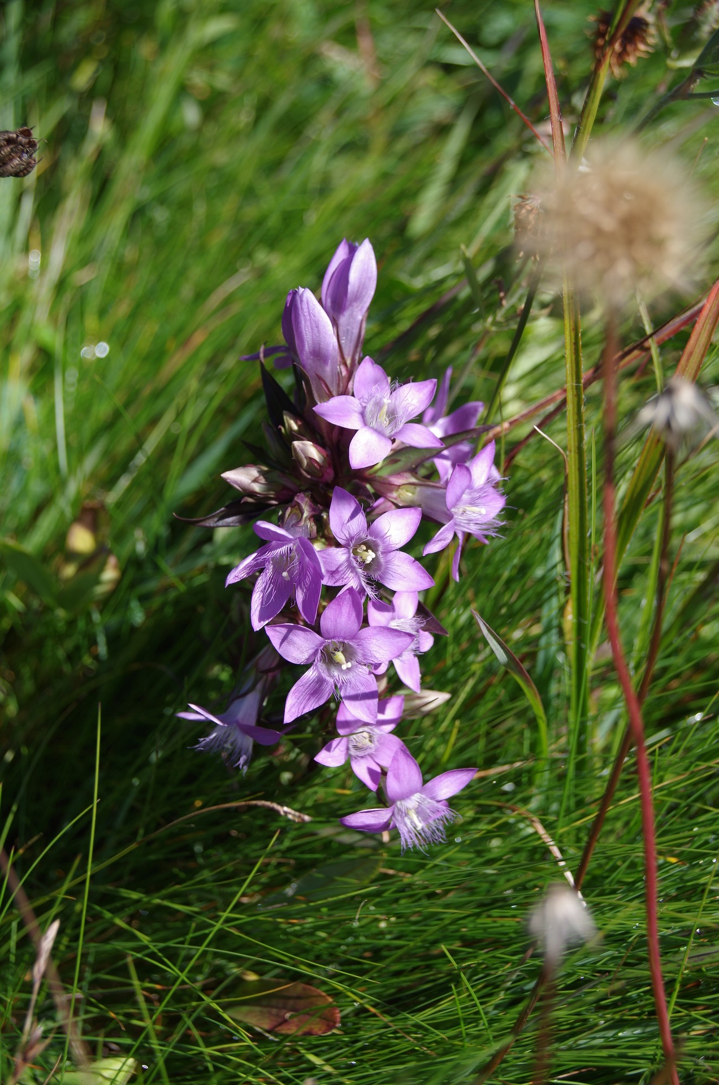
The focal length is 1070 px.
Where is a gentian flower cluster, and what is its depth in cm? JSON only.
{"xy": [353, 549], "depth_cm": 18.1}
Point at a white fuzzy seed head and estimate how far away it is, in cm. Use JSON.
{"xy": [622, 222], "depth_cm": 13.1}
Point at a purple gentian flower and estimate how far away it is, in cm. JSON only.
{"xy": [337, 658], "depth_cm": 18.0}
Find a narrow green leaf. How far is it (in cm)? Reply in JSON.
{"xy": [520, 679], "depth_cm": 19.7}
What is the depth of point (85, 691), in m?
0.252
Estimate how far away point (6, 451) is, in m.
0.295
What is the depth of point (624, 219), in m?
0.131
